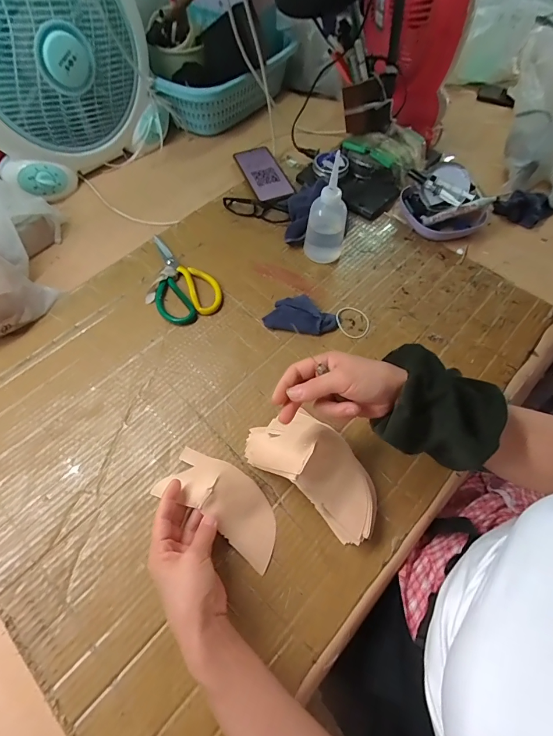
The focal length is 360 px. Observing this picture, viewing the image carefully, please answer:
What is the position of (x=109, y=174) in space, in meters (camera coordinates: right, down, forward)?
(-0.344, -0.399, 0.740)

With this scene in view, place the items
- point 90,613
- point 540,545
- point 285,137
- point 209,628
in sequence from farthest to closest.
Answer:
point 285,137, point 90,613, point 209,628, point 540,545

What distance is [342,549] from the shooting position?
414mm

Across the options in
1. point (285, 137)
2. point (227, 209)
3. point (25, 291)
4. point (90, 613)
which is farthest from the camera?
point (285, 137)

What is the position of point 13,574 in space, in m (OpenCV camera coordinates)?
(-0.291, 0.229, 0.399)

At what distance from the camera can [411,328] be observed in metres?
0.566

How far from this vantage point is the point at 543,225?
680 millimetres

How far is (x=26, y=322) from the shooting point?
21.70 inches

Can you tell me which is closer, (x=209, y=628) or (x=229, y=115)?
(x=209, y=628)

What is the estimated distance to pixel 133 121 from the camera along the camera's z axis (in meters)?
0.727

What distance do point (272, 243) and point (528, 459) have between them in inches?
19.48

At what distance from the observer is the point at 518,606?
224 mm

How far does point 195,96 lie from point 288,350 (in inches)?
23.11

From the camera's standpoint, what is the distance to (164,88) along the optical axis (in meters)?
0.719

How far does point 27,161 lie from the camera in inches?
24.87

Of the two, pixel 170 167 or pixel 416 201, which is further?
pixel 170 167

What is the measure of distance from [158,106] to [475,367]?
790 millimetres

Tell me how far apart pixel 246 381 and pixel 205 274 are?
0.669 ft

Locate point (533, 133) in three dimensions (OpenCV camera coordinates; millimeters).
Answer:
(510, -466, 716)

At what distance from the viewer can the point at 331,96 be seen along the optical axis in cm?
87.8

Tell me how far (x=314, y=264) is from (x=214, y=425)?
1.064 feet

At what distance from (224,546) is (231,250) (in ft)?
1.547
